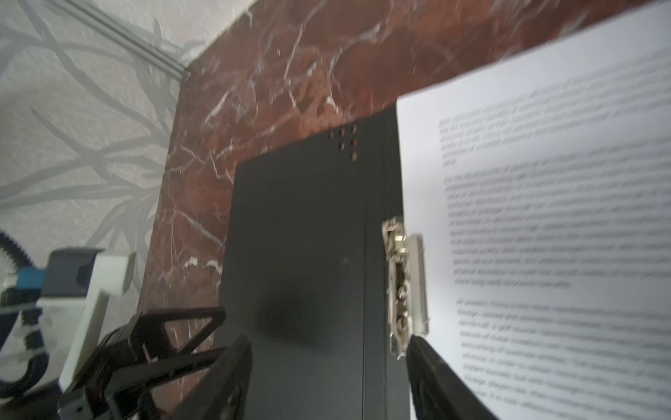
is the camera less than 9in away from the metal clip at pixel (x=403, y=284)
(yes/no)
yes
is the camera less than 4in away from pixel (x=510, y=336)
(yes/no)
no
is the camera less than 13in away from pixel (x=405, y=248)
(yes/no)
yes
is the camera less than 20in away from pixel (x=314, y=239)
(yes/no)
yes
is the camera less than 41in away from pixel (x=103, y=238)
(yes/no)
yes
